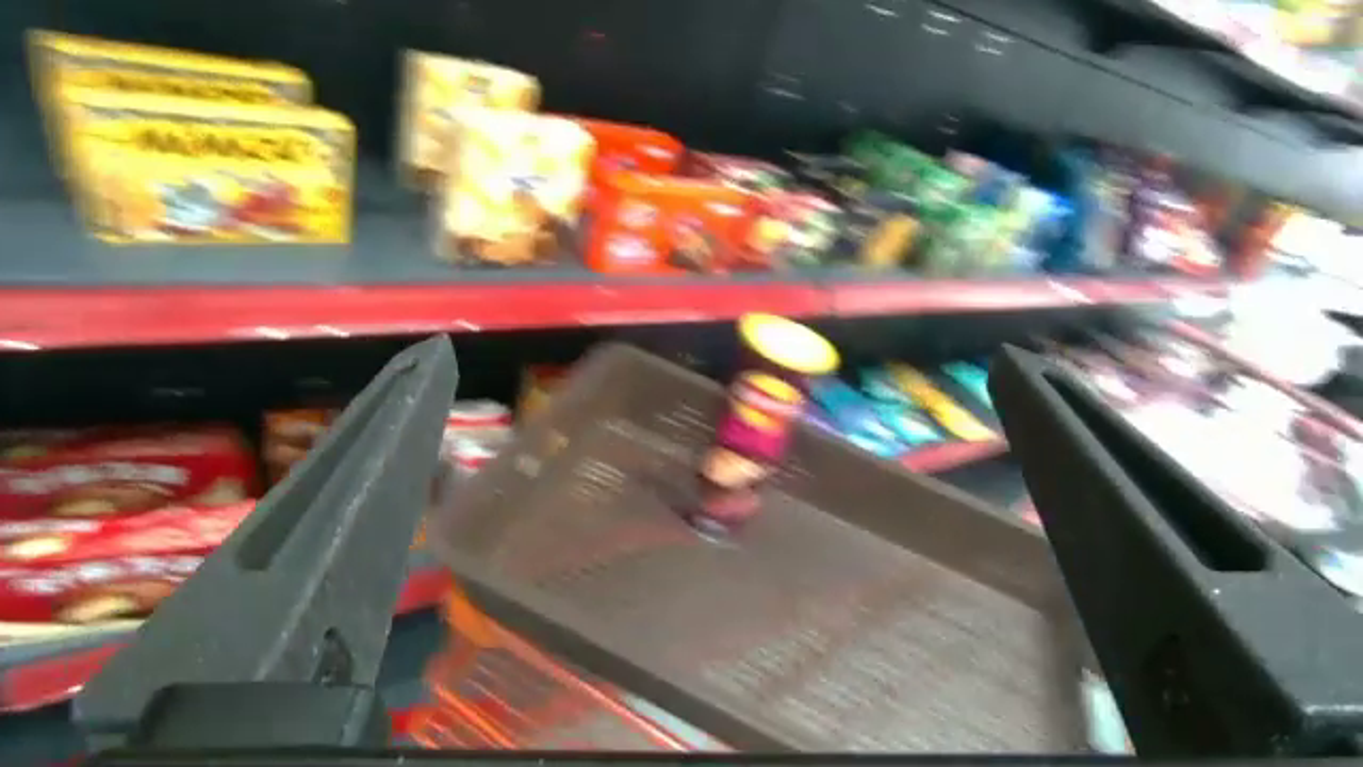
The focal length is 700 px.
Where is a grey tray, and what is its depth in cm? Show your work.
Position in the image: (859, 629)
Edges: (495, 463), (1080, 723)
Apparent span = √((1080 − 495)² + (723 − 463)²) = 640 px
Physical span ≈ 51.6 cm
Distance = focal length × physical span / apparent span = 700 × 51.6 / 640 = 56.4 cm
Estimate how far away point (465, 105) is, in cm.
68.8
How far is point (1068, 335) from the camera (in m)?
1.627
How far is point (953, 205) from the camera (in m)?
0.929
